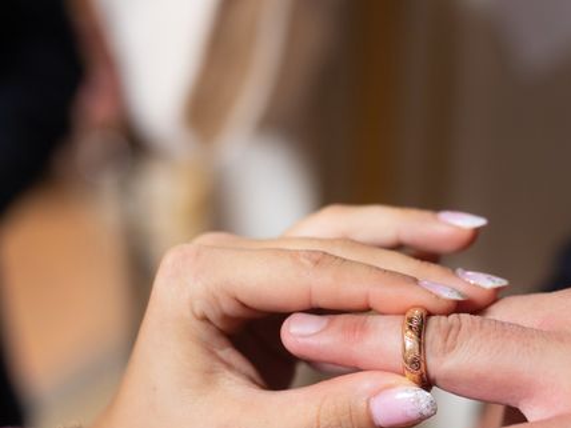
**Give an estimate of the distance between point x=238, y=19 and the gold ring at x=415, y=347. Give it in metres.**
0.296 m.

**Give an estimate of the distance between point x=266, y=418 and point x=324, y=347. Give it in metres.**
0.026 m.

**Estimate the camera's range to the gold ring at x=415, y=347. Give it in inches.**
15.9 in.

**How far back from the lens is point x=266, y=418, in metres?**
0.414 m.

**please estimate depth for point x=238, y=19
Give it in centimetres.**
65.0 cm.

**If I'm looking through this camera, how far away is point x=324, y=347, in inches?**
16.4 in.

